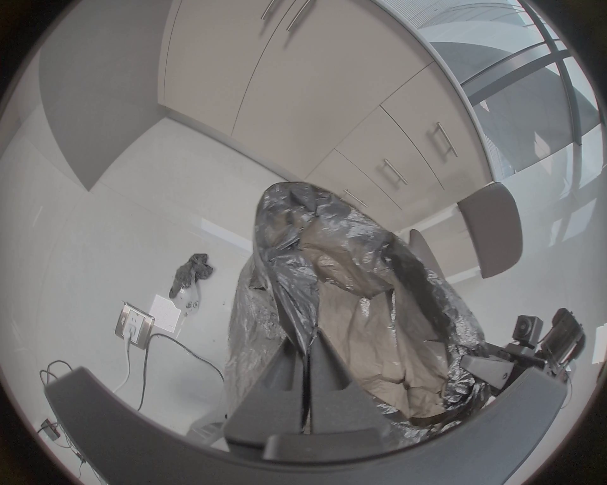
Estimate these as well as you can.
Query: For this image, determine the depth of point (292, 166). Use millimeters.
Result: Around 685 mm.
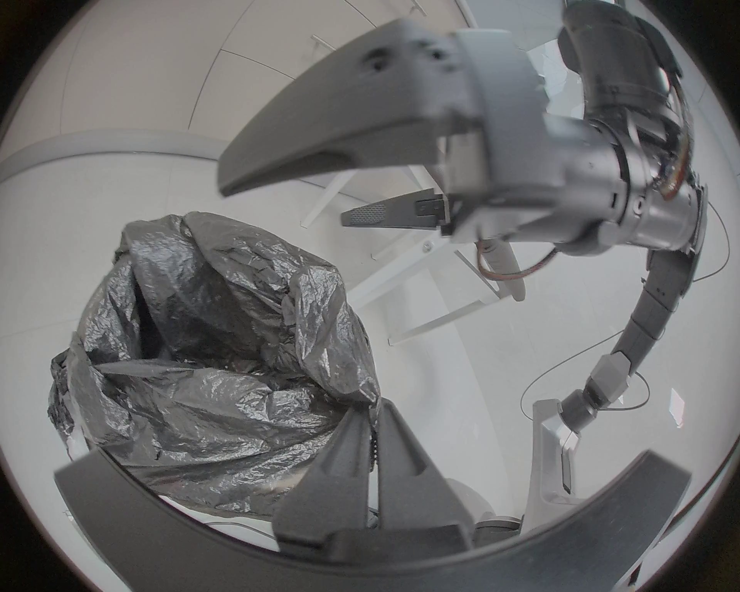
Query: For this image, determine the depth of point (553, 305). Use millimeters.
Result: Around 838 mm.
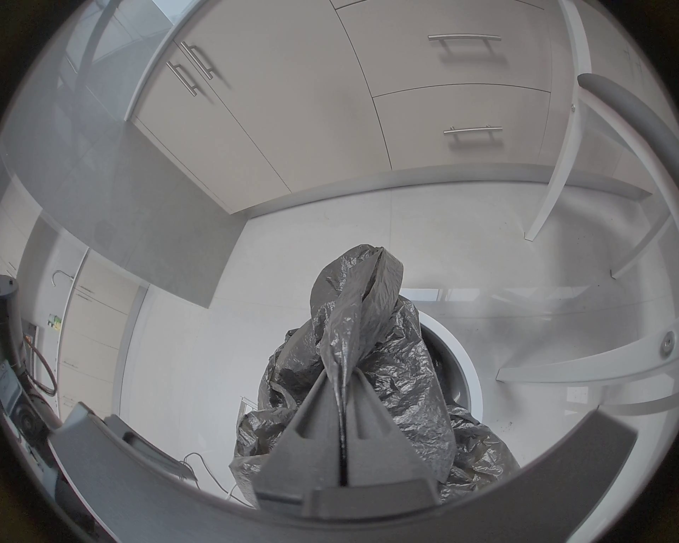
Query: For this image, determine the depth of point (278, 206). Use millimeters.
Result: Around 817 mm.
